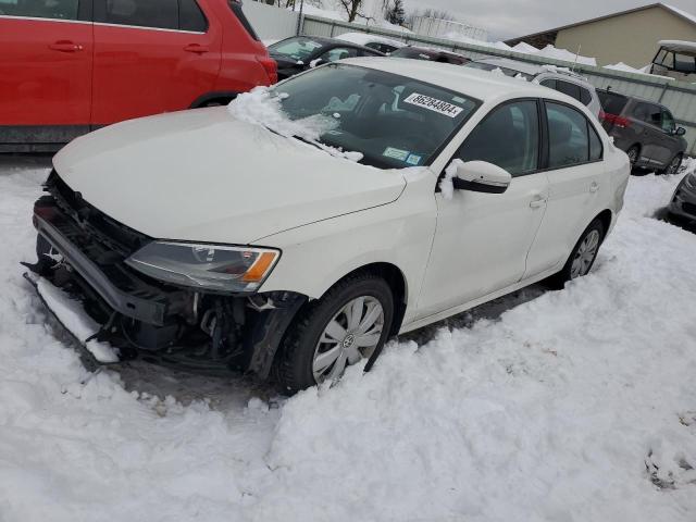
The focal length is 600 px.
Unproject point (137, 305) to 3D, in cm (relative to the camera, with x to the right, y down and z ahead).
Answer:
(-86, 18, 242)

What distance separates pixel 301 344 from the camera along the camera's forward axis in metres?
2.73

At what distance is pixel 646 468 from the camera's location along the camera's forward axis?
9.73 feet

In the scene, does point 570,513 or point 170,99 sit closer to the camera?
point 570,513

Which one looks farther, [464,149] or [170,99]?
[170,99]

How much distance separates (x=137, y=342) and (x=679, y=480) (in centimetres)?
267

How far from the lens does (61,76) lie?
4715 millimetres

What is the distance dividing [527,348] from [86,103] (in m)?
3.95

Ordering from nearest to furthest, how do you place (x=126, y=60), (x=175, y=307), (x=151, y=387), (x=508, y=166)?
(x=175, y=307), (x=151, y=387), (x=508, y=166), (x=126, y=60)

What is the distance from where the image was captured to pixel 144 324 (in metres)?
2.54

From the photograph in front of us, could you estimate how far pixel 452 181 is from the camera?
10.5 ft

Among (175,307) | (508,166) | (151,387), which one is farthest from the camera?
(508,166)

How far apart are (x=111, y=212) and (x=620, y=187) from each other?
13.7 ft

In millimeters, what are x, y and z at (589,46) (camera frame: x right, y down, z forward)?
(14391, -12774, 35438)

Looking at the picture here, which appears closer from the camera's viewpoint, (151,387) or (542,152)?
(151,387)

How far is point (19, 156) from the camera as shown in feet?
18.2

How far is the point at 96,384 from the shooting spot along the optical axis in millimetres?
2791

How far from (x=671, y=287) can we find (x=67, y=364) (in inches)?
193

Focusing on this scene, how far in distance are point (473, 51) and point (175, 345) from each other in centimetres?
2149

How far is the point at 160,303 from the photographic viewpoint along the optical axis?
2422 mm

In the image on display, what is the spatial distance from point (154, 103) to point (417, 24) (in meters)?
40.7

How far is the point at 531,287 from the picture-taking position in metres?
5.14

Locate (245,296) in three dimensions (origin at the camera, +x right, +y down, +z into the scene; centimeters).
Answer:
(-42, 15, 245)
